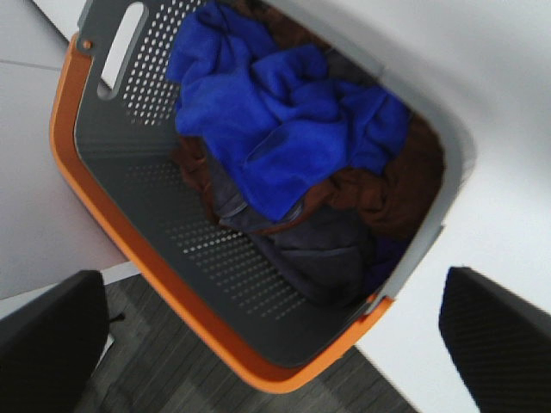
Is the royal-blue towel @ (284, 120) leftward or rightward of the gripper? right
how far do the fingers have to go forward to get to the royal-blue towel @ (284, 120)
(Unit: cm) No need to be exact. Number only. 30
